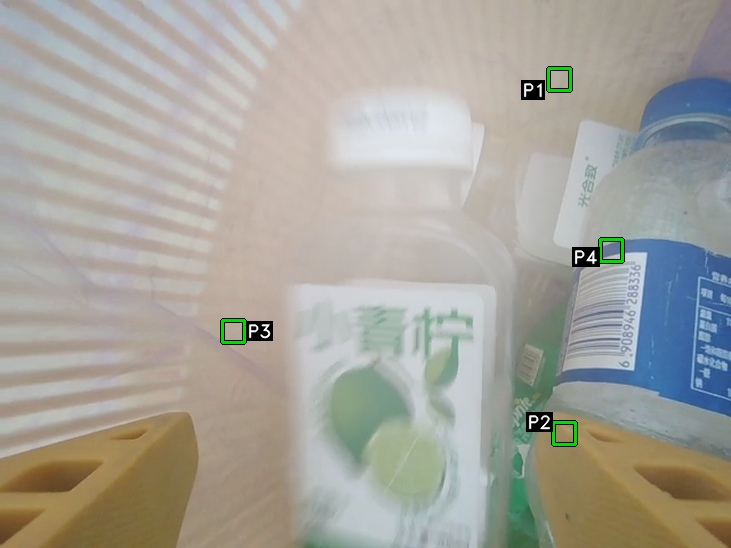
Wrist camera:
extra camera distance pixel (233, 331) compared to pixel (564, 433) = 6.3 cm.
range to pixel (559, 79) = 16.8 cm.
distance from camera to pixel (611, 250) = 12.6 cm.
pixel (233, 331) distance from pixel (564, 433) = 10.1 cm.
